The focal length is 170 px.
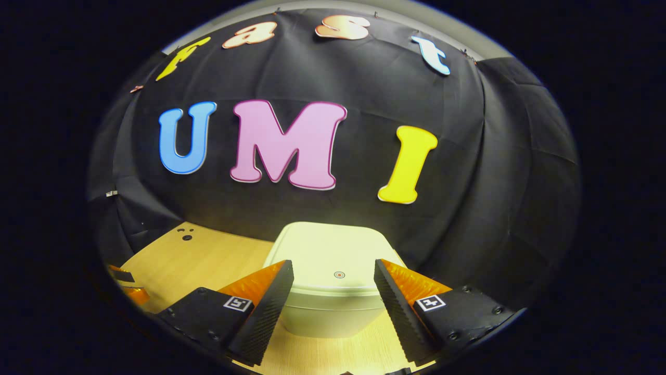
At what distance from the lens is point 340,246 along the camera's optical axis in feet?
0.851

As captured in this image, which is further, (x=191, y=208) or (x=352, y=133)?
(x=191, y=208)

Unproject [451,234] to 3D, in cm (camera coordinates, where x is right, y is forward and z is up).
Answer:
(54.3, 60.0, -21.0)

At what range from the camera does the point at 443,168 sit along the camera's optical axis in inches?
20.28

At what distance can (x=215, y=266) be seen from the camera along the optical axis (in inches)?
17.08

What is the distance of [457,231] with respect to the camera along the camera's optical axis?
57.5 cm

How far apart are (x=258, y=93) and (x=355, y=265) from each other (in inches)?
21.93

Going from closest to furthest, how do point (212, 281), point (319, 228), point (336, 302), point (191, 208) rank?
point (336, 302)
point (319, 228)
point (212, 281)
point (191, 208)

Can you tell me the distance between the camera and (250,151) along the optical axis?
463mm

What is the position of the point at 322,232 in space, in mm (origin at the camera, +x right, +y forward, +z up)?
(-19, 306, -82)

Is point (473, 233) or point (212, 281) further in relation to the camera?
point (473, 233)

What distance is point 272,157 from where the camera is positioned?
477mm

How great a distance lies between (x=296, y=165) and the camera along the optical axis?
495 mm

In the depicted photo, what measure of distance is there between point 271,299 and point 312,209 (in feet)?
1.609

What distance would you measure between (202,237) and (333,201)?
0.641 meters

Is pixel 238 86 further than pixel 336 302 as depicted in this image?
Yes

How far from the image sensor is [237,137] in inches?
17.25

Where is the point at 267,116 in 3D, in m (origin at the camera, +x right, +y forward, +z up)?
(-0.192, 0.422, 0.257)

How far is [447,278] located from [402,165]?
2.070 ft

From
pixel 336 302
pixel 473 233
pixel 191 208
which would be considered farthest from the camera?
pixel 191 208

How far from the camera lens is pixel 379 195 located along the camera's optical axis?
54.9 centimetres

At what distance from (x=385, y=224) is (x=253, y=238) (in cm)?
57.0

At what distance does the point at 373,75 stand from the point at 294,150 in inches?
14.72
